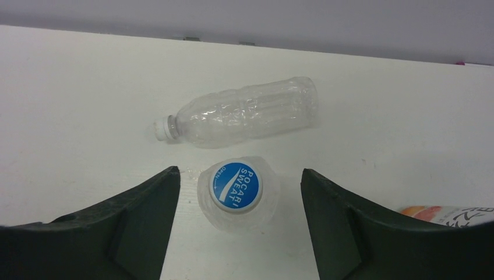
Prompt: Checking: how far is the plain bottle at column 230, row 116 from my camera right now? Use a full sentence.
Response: The plain bottle at column 230, row 116 is at a depth of 0.341 m.

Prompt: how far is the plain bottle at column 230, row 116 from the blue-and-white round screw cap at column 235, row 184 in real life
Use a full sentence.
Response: Taking depth into account, the blue-and-white round screw cap at column 235, row 184 and the plain bottle at column 230, row 116 are 0.214 m apart.

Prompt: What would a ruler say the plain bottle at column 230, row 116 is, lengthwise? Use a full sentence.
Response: The longest visible dimension of the plain bottle at column 230, row 116 is 0.235 m.

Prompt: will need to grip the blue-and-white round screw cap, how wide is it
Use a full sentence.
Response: Side to side, the width of the blue-and-white round screw cap is about 0.028 m.

